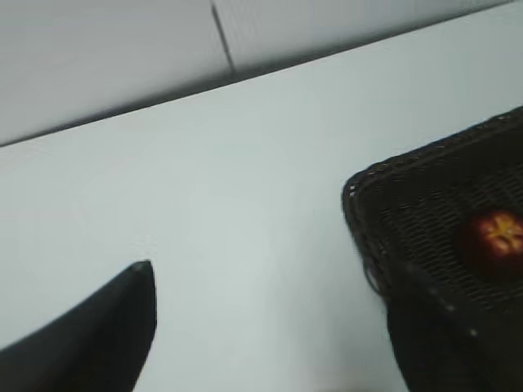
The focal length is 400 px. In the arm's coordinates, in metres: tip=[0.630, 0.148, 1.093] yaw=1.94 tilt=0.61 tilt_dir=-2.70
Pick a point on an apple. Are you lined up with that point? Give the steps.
Apple: at (494, 242)
Where the gripper would land if it went straight down: (279, 283)
Error right in the image ≈ 0.206 m
Error up in the image ≈ 0.042 m
Image right, in the arm's axes = (cos(yaw), sin(yaw)) = (cos(1.94), sin(1.94)) = (-0.361, 0.933)
Image up, in the arm's axes = (-sin(yaw), cos(yaw)) = (-0.933, -0.361)
Move = error right × image right + error up × image up = 0.206 × (-0.361, 0.933) + 0.042 × (-0.933, -0.361) = (-0.114, 0.177) m
Goal = tip + move = (0.630, 0.148) + (-0.114, 0.177) = (0.516, 0.325) m
Distance to move = √((-0.114)² + 0.177²) = 0.211 m
Lined up (within 0.02 m)? 0.211 ≥ 0.02, so no
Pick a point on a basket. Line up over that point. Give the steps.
Basket: at (384, 184)
Where the gripper would land if it went straight down: (279, 283)
Error right in the image ≈ 0.116 m
Error up in the image ≈ 0.108 m
Image right, in the arm's axes = (cos(yaw), sin(yaw)) = (cos(1.94), sin(1.94)) = (-0.361, 0.933)
Image up, in the arm's axes = (-sin(yaw), cos(yaw)) = (-0.933, -0.361)
Move = error right × image right + error up × image up = 0.116 × (-0.361, 0.933) + 0.108 × (-0.933, -0.361) = (-0.143, 0.069) m
Goal = tip + move = (0.630, 0.148) + (-0.143, 0.069) = (0.487, 0.217) m
Distance to move = √((-0.143)² + 0.069²) = 0.159 m
Lined up before the move (within 0.02 m)? 0.159 ≥ 0.02, so no
